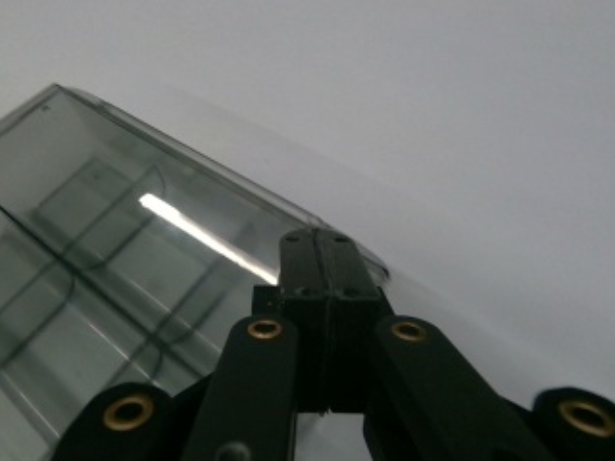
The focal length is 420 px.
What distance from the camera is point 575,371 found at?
6.42 inches

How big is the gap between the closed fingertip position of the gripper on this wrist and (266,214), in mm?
97

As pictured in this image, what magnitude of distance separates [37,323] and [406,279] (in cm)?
16.7

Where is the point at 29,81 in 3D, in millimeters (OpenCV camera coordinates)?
(-191, -103, 269)

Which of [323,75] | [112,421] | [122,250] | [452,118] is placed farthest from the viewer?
[323,75]

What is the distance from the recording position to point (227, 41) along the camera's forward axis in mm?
280

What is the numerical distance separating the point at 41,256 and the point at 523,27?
1.011 feet

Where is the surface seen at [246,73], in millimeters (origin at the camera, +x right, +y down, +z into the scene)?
(-39, -99, 262)

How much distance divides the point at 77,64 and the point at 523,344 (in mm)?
310

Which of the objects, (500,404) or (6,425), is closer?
(500,404)

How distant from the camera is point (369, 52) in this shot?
0.868ft

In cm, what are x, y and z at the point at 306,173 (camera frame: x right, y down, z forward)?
(-0.1, -2.9, 21.8)

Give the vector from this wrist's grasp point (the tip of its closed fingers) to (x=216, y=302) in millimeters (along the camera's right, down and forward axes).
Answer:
(-39, 25, 70)

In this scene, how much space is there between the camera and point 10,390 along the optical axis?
163mm

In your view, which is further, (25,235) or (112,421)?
(25,235)

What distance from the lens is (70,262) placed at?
196 mm

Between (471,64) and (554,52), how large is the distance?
4.7 centimetres

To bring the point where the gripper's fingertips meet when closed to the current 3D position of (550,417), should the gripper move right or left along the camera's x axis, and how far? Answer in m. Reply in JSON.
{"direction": "right", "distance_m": 0.033}

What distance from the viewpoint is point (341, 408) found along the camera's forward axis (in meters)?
0.079

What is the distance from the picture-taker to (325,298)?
0.078 metres

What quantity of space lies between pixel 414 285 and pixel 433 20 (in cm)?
18.9

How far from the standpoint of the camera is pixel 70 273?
0.632 feet

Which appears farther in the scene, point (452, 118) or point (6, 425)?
point (452, 118)

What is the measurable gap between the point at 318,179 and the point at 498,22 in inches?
6.53

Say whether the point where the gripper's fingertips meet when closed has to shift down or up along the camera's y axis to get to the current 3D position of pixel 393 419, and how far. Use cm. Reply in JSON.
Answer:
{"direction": "down", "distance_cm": 2.2}

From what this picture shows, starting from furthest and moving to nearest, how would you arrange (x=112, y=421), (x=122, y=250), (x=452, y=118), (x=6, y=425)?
(x=452, y=118) > (x=122, y=250) > (x=6, y=425) > (x=112, y=421)

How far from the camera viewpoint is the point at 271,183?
0.709 ft
